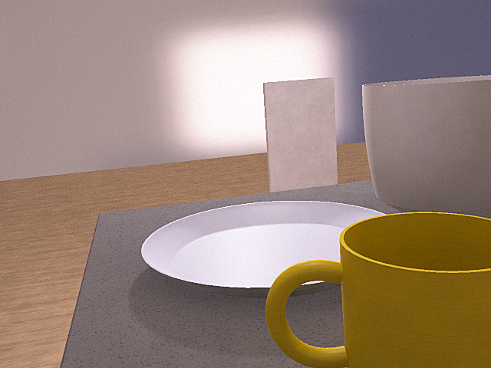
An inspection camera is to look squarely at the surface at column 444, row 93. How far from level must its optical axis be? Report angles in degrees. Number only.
0
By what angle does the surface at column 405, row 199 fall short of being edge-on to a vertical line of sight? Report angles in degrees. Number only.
12
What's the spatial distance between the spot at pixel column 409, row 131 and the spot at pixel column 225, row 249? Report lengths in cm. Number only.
23.5
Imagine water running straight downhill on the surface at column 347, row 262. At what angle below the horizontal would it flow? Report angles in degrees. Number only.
90
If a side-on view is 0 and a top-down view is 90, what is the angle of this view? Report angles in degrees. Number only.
12
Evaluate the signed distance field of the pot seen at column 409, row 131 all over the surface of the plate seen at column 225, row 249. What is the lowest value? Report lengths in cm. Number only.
7.9
